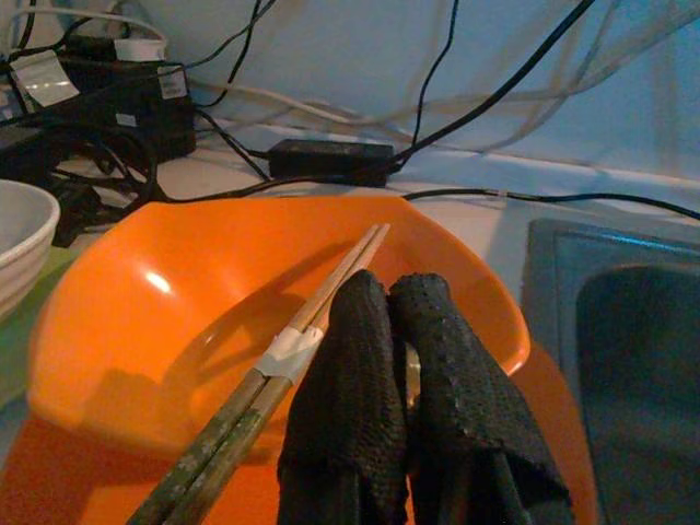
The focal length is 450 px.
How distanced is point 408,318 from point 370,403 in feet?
0.07

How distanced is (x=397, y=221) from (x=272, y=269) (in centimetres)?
7.6

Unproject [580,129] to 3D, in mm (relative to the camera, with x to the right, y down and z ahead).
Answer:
(214, -124, 416)

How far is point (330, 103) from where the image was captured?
0.49 metres

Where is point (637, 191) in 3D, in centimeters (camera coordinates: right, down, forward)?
(27.0, -6.6, 41.9)

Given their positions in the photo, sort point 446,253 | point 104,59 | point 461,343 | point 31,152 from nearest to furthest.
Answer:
1. point 461,343
2. point 446,253
3. point 31,152
4. point 104,59

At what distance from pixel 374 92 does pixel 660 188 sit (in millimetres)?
291

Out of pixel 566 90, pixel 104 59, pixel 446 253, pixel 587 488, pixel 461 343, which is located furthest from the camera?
pixel 104 59

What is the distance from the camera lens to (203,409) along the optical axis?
0.674 feet

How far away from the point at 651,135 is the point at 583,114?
2.40 inches

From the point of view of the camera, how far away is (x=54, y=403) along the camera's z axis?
139 mm

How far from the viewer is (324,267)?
25.3 cm

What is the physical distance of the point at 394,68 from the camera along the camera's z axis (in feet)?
1.46

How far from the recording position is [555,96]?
40.8 centimetres

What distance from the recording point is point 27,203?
0.25 metres

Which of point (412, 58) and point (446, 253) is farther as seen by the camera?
point (412, 58)

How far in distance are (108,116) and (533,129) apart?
0.44 metres

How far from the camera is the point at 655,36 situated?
0.36 m

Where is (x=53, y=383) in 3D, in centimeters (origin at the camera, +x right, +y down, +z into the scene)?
(-10.0, 4.1, 14.7)

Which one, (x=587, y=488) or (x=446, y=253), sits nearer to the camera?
(x=587, y=488)

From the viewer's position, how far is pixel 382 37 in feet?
1.43

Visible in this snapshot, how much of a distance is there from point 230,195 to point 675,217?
422 millimetres

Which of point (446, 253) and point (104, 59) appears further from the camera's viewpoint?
point (104, 59)
